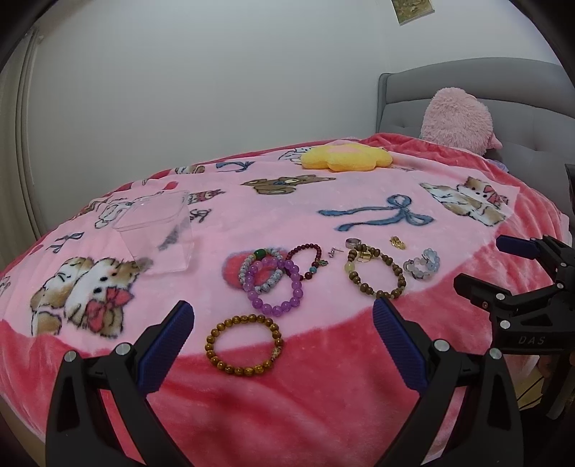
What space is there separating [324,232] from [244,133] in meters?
1.219

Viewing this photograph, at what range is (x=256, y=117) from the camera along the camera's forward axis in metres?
1.245

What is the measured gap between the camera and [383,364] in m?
0.137

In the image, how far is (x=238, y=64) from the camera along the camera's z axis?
3.426 ft

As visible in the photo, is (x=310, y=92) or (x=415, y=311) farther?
(x=310, y=92)

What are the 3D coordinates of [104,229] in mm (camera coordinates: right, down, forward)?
(-453, -29, 418)

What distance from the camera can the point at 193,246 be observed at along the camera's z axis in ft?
0.999

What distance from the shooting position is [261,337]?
6.91 inches

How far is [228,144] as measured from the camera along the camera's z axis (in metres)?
1.291

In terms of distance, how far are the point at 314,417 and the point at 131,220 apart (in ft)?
0.937

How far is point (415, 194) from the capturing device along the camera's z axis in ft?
1.295

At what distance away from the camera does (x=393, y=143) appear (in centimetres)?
86.1

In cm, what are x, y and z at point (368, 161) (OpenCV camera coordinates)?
(26.1, -24.7, 62.0)

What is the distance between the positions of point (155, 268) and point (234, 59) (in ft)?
4.669

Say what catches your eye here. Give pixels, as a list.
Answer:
- brown wooden bracelet (376, 271)
- purple bead bracelet (275, 286)
- clear box (158, 230)
- amber bead bracelet (243, 345)
- dark red strand (307, 259)

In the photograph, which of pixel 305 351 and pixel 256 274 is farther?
pixel 256 274

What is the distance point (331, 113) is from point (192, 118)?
36.66 inches

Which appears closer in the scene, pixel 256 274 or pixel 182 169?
pixel 256 274
